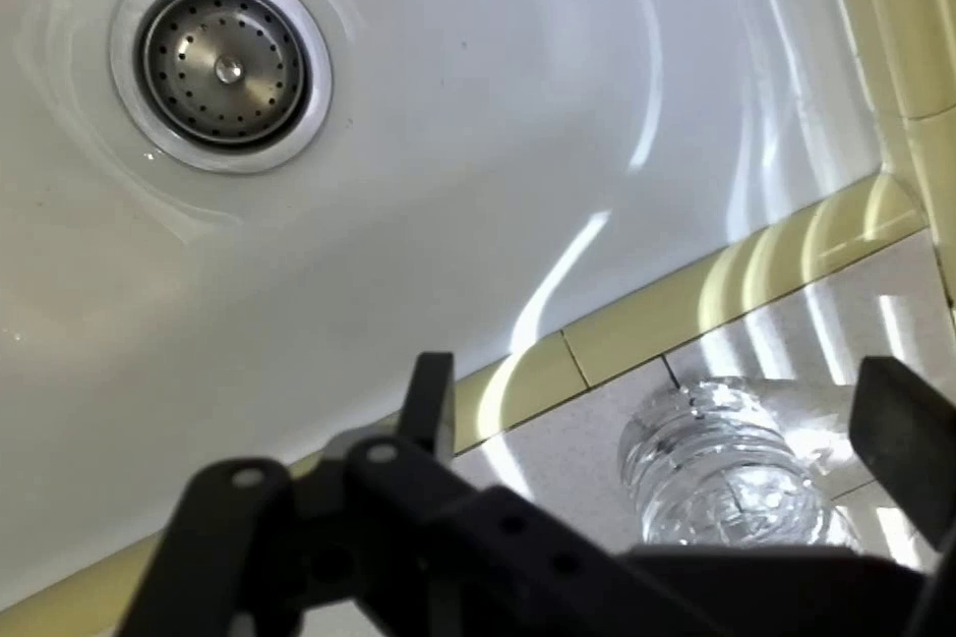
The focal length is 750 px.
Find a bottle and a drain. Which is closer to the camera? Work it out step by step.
Bottle: pixel (720, 486), depth ≈ 24.4 cm
Drain: pixel (218, 44), depth ≈ 39.9 cm
Depths: 24.4 < 39.9
Answer: bottle
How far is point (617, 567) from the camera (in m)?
0.084
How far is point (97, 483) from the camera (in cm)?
36.2
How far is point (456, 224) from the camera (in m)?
0.412
